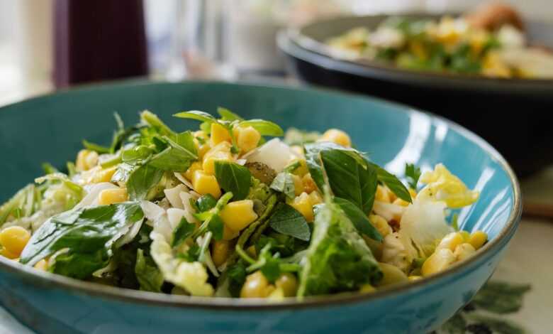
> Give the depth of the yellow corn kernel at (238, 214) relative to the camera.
0.342 m
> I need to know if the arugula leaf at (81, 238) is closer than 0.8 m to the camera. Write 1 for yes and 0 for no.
1
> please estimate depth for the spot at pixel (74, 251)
0.331 m
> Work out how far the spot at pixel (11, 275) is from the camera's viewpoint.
0.298 m
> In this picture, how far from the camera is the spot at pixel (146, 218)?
0.347 m
